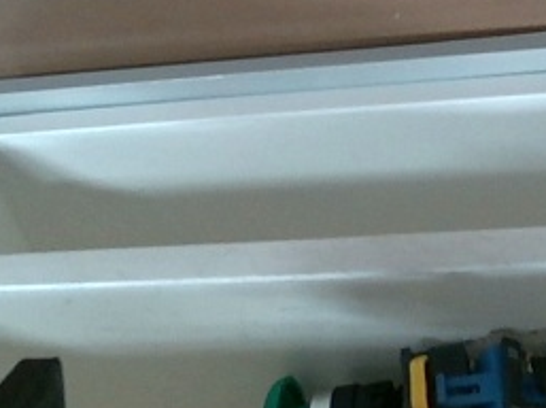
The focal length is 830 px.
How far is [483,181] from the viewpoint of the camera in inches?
9.94

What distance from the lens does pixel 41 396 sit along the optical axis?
0.150 meters

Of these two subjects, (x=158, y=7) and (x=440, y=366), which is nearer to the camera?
(x=440, y=366)

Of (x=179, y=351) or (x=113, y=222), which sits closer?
(x=179, y=351)

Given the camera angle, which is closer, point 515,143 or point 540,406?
point 540,406

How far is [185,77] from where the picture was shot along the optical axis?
262 mm

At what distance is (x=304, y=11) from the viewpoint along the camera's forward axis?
0.252 metres

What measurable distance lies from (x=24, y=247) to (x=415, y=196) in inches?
5.27

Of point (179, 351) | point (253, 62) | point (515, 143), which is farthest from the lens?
point (253, 62)

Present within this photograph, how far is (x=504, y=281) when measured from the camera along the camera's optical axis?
0.186m

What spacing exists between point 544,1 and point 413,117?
0.174 ft

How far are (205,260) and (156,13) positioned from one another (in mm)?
96

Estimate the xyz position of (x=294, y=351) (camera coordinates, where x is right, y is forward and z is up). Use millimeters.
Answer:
(6, 215, -37)

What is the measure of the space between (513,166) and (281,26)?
0.084 metres

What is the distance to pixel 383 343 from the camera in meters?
0.207

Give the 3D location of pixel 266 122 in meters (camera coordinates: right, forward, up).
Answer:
(-0.002, 0.251, 0.025)

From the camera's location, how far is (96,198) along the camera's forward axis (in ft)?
0.912

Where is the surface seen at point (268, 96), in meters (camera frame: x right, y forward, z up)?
(-0.001, 0.253, 0.033)

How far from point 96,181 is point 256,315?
0.093 meters

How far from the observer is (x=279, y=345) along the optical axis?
0.214 meters

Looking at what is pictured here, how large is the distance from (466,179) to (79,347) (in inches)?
4.76

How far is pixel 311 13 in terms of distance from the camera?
0.252 meters

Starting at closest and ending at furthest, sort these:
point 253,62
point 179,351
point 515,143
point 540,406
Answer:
1. point 540,406
2. point 179,351
3. point 515,143
4. point 253,62
